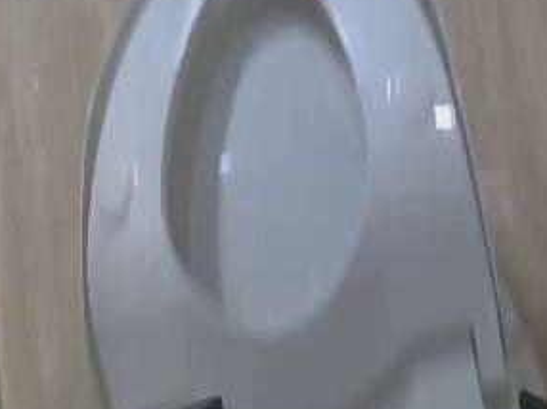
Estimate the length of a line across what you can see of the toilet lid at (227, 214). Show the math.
Actual size ≈ 35.9 cm
Edge pixels: (85, 243), (468, 165)
Apparent size = √((468 - 85)² + (243 - 165)²) = 391 px
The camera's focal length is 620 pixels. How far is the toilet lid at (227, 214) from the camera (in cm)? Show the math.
Depth = focal length · actual size / apparent size = 620 · 35.9 / 391 = 56.9 cm
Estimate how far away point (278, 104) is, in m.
0.66
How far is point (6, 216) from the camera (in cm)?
98.9
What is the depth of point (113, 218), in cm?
58.6
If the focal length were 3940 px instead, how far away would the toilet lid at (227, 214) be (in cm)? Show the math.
Depth = focal length · actual size / apparent size = 3940 · 35.9 / 391 = 361.8 cm
